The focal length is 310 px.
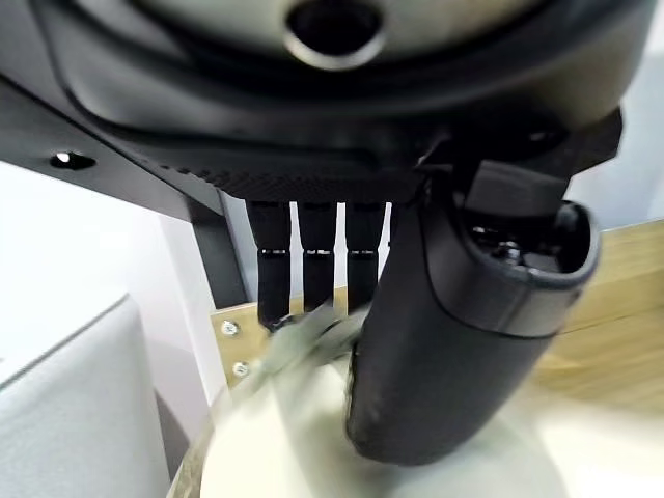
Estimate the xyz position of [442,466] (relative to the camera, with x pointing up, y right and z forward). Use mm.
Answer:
(-67, 31, 103)

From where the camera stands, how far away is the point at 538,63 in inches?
1.72

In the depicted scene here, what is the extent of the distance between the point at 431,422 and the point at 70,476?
411 mm

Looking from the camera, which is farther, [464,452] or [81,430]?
[81,430]

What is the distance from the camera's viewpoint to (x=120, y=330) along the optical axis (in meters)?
0.41

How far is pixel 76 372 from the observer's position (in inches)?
13.34

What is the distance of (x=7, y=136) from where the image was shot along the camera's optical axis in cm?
7.3

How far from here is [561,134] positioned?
52 millimetres

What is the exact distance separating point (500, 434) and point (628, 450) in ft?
0.17

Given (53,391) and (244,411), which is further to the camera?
(53,391)

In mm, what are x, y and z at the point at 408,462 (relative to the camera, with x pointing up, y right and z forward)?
(-62, 19, 97)

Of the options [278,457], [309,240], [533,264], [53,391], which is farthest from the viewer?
[53,391]

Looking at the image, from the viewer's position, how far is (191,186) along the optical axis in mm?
170

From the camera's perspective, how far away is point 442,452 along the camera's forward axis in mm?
88

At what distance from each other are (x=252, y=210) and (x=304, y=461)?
0.318 ft

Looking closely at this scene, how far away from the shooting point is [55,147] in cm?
8.2

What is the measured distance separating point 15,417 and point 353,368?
376mm

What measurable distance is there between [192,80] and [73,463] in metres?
0.43

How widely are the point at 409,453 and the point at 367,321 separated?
0.05 meters

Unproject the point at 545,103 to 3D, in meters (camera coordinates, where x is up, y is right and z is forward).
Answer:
(0.024, 0.030, 0.048)

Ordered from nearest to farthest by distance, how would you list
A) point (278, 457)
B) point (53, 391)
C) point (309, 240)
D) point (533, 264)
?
point (533, 264), point (278, 457), point (309, 240), point (53, 391)

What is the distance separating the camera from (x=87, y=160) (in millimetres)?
95

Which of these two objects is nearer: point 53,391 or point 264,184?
point 264,184
